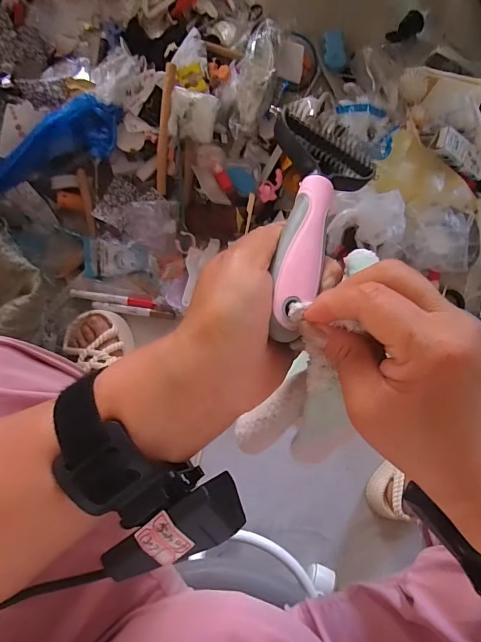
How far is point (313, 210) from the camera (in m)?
0.235
